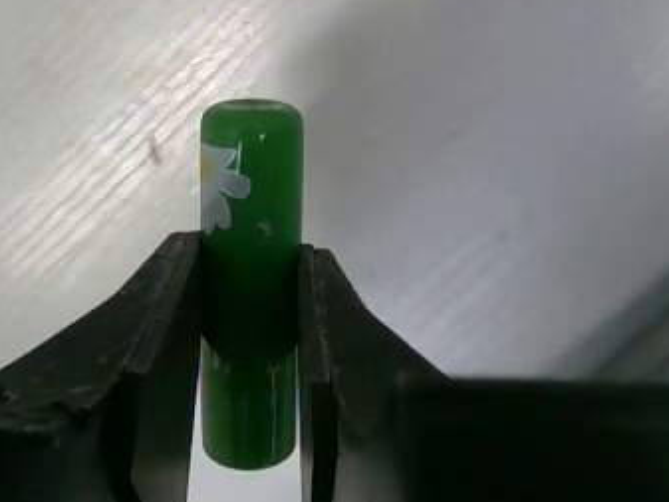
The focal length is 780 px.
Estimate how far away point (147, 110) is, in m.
0.198
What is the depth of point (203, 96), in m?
0.196
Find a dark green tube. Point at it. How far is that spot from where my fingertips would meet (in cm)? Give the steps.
Where the fingertips would meet: pixel (250, 261), depth ≈ 14.9 cm
Dark green tube: pixel (247, 169), depth ≈ 13.1 cm
Forward = object depth - fingertip depth = 13.1 - 14.9 = -1.8 cm
Right of the fingertips ≈ 0.0 cm
Down from the fingertips ≈ -1.7 cm
Distance = sqrt(forward^2 + right^2 + down^2) = sqrt((-1.8)^2 + 0.0^2 + (-1.7)^2) = 2.5 cm
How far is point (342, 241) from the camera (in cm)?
20.1
